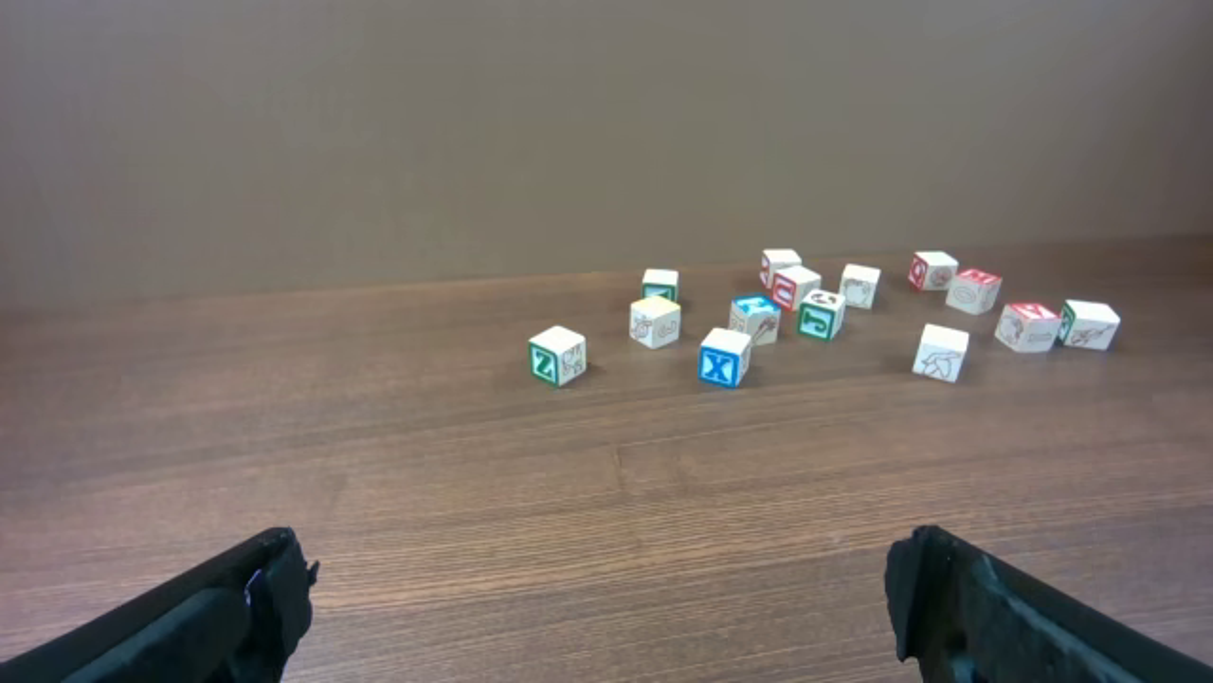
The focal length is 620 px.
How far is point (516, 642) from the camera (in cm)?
27.3
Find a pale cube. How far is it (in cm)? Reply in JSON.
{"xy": [944, 342], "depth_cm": 45.0}
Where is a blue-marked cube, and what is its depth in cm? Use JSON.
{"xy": [726, 344], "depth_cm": 44.6}
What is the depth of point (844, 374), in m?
0.465
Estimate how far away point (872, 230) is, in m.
0.670
